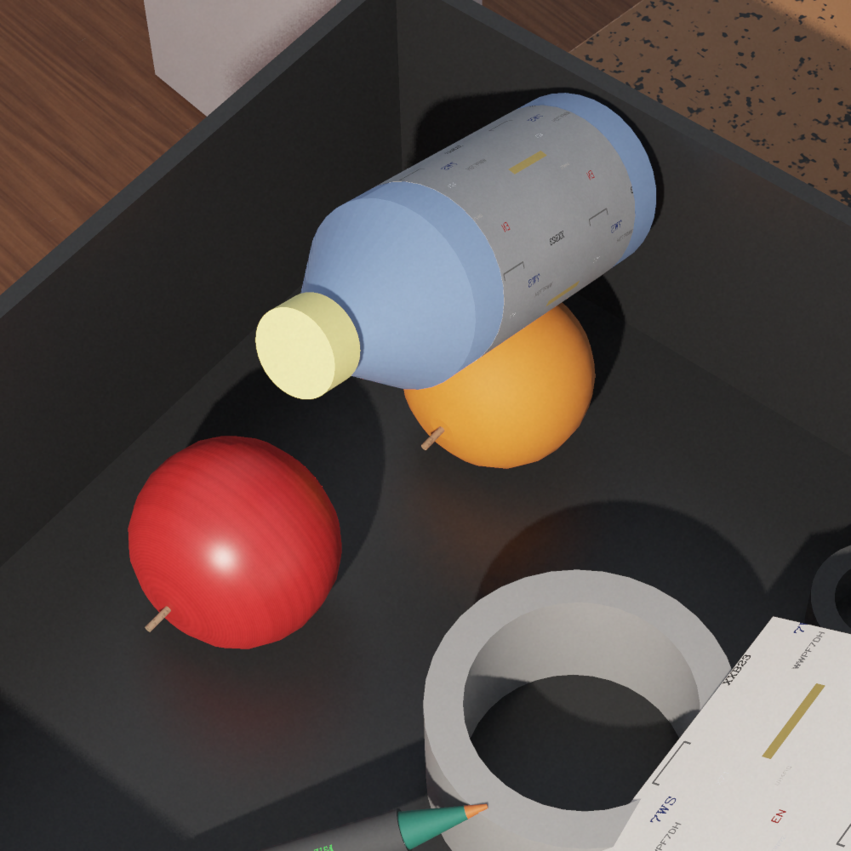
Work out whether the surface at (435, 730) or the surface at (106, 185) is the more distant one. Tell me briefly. Farther: the surface at (106, 185)
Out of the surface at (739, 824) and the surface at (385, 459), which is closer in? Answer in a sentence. That would be the surface at (739, 824).
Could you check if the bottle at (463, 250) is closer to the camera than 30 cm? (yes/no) No.
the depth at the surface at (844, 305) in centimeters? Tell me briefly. 79.7 cm, roughly.
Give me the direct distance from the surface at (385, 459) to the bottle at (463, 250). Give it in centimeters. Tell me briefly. 15.7 cm or so.
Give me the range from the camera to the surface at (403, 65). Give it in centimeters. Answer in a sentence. The surface at (403, 65) sits about 87.6 cm away.
